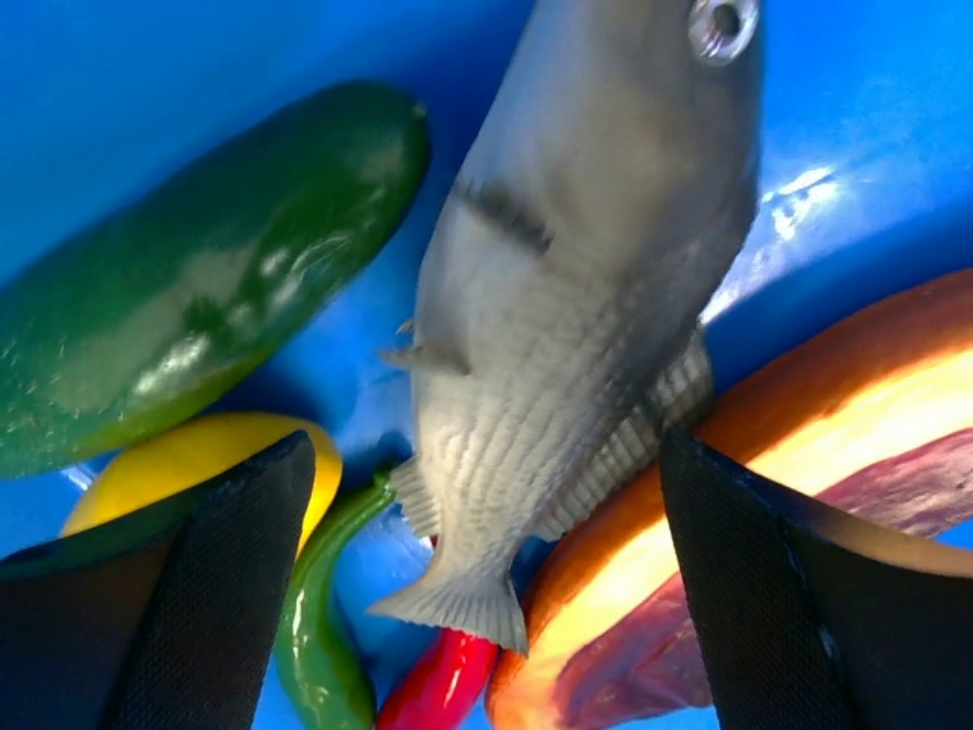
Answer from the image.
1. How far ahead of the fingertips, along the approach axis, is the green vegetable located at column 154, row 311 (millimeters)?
8
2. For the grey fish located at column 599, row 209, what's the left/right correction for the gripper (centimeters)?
2.1 right
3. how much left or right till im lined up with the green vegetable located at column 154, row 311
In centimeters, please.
7.0 left
